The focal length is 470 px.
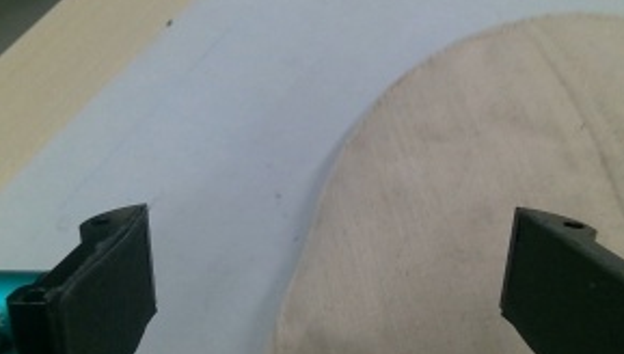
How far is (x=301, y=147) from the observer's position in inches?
7.25

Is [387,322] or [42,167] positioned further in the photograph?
[42,167]

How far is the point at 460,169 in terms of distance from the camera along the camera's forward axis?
176mm

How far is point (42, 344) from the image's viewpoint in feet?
0.200

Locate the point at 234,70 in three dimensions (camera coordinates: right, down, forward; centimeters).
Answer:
(-3.3, -4.5, 20.0)

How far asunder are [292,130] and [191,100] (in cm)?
4.5

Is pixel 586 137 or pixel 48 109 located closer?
pixel 586 137

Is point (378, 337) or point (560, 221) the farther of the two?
point (378, 337)

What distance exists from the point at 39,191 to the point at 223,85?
8.6cm

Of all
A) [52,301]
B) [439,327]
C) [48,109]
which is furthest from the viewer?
[48,109]

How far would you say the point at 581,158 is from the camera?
0.172 metres

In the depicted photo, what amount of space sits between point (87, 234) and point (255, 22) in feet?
0.489

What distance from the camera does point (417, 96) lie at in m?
0.188

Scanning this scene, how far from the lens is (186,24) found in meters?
0.211

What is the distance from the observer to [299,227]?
17.2 cm

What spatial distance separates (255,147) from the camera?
18.5cm

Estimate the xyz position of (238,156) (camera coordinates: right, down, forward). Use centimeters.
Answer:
(-2.9, -0.8, 18.4)

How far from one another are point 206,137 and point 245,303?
0.225 feet

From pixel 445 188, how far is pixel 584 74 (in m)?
0.069

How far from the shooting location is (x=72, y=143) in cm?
19.1

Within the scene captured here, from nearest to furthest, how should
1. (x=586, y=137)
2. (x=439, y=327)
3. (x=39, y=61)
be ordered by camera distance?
1. (x=439, y=327)
2. (x=586, y=137)
3. (x=39, y=61)

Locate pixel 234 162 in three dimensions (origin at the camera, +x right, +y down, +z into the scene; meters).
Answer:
(-0.031, -0.005, 0.183)

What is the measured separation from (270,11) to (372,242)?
113mm
